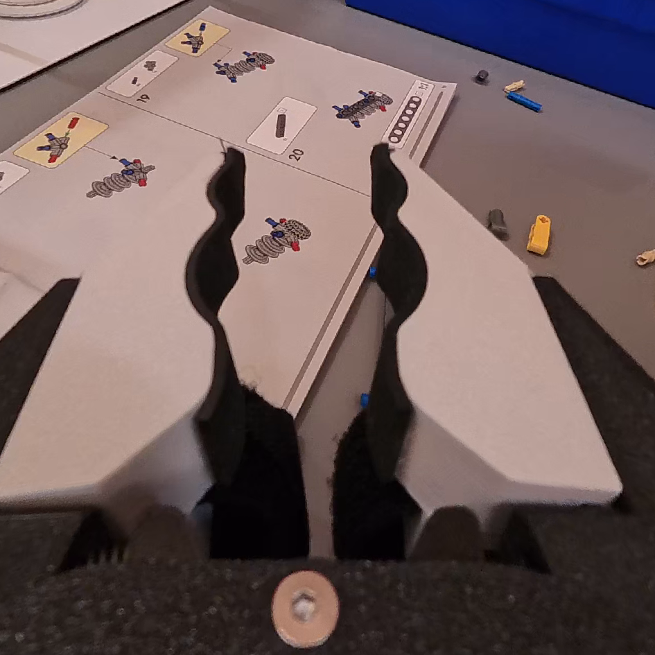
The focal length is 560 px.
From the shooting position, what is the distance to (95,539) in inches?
2.57

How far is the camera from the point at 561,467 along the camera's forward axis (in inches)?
2.79

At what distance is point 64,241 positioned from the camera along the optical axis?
0.793 feet

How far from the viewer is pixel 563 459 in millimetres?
71

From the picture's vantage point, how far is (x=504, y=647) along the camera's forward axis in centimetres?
5.4

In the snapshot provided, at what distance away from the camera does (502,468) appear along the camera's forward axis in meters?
0.07

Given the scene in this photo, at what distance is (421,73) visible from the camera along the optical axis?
14.56 inches

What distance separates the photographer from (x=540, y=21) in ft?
1.19

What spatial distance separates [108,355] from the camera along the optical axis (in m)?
0.08
